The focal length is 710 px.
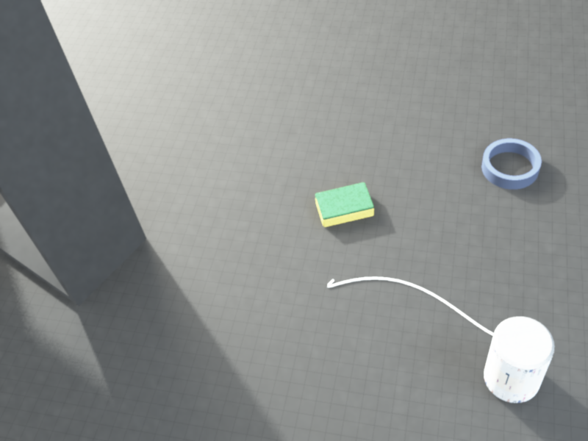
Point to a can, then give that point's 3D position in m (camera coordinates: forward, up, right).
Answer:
(518, 359), at (0.873, -0.171, 0.278)

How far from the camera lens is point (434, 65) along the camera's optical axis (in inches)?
54.38

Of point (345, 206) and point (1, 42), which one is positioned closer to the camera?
point (1, 42)

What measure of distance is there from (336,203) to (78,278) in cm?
42.5

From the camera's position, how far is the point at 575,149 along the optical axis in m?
1.214

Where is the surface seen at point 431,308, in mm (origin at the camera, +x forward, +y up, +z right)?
(1053, -131, 205)

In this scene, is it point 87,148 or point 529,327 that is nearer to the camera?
point 529,327

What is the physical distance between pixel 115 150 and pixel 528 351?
2.701 feet

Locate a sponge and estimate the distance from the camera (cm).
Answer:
(344, 204), 115.8 cm

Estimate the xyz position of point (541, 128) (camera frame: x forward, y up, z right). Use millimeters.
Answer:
(1252, 164, 439)

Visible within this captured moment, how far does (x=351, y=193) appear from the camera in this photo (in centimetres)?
117.1

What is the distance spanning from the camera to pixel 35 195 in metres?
0.941

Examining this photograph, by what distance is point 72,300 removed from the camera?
1.118m

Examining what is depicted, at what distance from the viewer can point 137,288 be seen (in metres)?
1.127

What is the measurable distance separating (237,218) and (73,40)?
653 mm

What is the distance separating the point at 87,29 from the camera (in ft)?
5.129

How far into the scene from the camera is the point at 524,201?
1.158 metres

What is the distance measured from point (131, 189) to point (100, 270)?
0.193 meters

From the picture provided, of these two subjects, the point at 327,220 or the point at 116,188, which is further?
the point at 327,220
